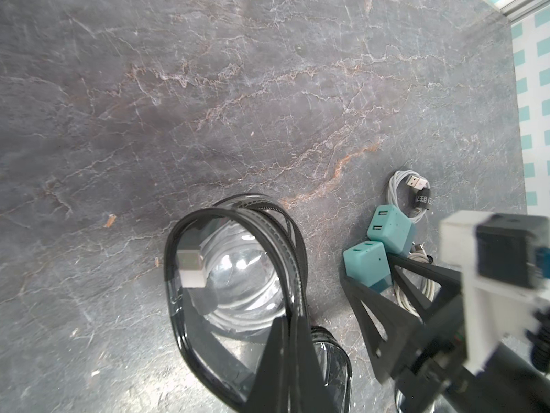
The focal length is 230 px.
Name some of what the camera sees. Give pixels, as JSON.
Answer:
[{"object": "black-rimmed oval clear pouch", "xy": [239, 272]}]

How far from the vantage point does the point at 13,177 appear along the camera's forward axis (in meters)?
0.142

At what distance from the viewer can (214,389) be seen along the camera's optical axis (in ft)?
0.439

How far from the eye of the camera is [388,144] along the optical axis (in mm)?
281

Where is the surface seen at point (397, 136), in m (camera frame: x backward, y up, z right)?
(-0.289, 0.086, 0.160)

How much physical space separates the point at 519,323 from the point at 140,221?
25.1 centimetres

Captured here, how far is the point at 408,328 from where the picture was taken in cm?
16.3

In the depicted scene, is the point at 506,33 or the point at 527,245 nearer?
the point at 527,245

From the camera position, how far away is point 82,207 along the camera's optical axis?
0.507 ft

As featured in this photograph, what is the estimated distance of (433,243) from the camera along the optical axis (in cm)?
31.6

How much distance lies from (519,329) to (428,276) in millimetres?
77

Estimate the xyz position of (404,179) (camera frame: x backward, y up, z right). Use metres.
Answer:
(-0.293, 0.034, 0.171)

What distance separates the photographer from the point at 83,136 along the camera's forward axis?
0.156 meters

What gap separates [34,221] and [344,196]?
0.243m

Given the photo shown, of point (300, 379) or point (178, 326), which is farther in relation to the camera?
point (178, 326)

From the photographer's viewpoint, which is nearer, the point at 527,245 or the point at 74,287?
the point at 527,245

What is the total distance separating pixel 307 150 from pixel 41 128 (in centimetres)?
19.3

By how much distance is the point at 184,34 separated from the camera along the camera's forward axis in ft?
0.598
